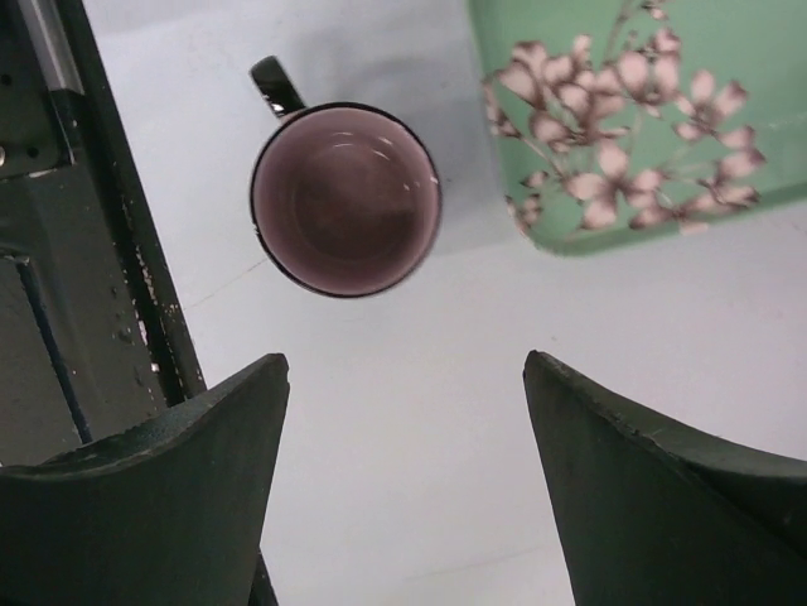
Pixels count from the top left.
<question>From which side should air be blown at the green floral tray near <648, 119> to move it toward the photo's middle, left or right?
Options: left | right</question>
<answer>right</answer>
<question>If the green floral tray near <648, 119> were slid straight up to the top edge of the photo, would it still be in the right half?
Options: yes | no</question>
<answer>yes</answer>
